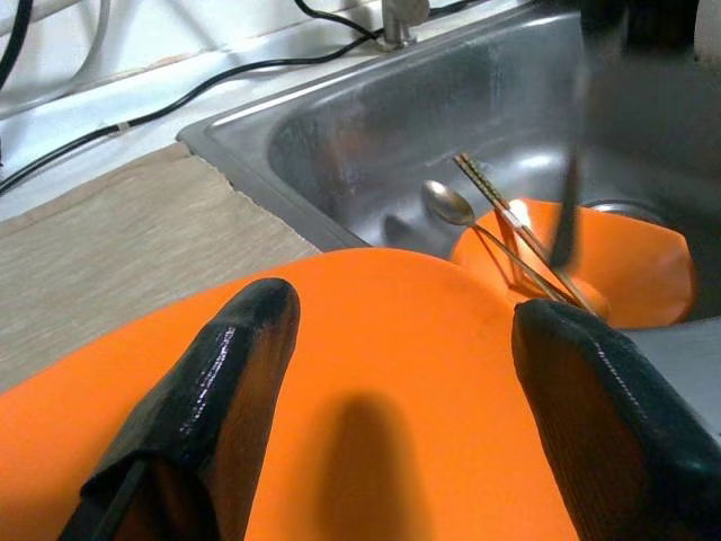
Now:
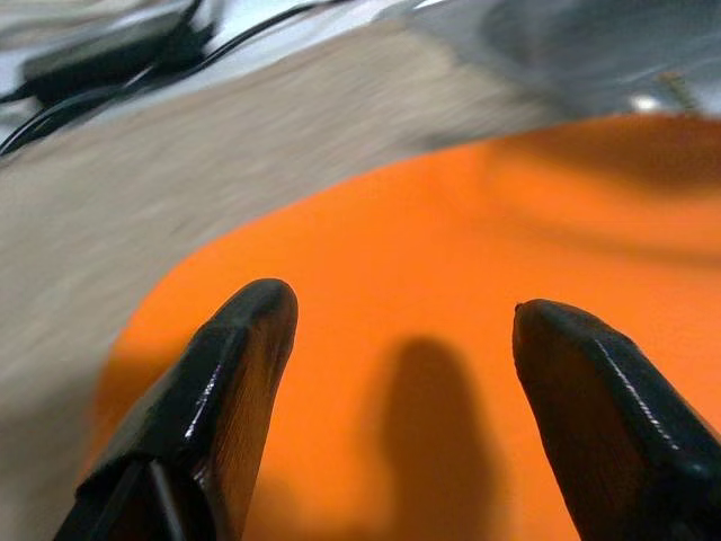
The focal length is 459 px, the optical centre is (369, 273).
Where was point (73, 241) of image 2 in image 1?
out of view
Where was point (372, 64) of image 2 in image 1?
[161, 190]
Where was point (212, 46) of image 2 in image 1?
out of view
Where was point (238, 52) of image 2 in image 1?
[30, 181]
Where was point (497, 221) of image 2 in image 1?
hidden
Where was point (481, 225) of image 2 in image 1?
hidden
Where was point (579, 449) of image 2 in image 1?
on the gripper
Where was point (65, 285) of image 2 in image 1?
out of view
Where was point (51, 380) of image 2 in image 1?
out of view
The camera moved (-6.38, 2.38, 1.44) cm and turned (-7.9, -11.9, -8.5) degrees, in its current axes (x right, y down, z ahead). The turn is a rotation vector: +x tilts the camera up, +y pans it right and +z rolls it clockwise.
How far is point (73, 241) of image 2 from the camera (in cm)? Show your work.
In image 1: out of view, so can't triangulate
Depth by eye ≈ 22.6 cm
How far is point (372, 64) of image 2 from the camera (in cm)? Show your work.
In image 1: (161, 190)
Lens distortion: small
Corrected for the turn = (161, 190) rotated by (7.9, 11.9, 8.5) degrees = (280, 108)
Disparity in x = 280 − 372 = -92 px
Pixels from centre = 280 − 369 = -89 px
Depth = (focal length × move right − pixels from centre × move ahead) / disparity = (459 × (-6.38) − (-89) × 1.44) / (-92) = (-2928.42 − (-128.16)) / (-92) = -2800.26 / (-92) = 30.4 cm
